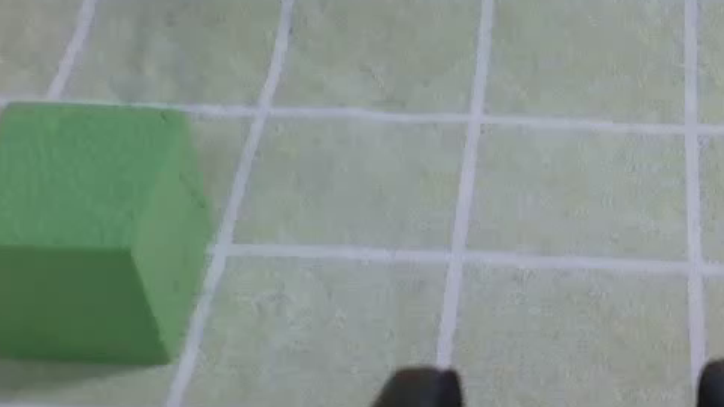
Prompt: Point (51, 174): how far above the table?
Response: Measured up from the table, point (51, 174) is at 3.5 centimeters.

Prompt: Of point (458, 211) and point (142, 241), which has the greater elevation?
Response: The one that's higher is point (142, 241).

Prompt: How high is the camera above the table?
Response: The lens's height over the table is 21.5 centimeters.

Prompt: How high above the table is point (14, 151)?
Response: Point (14, 151) is 3.4 centimeters above the table.

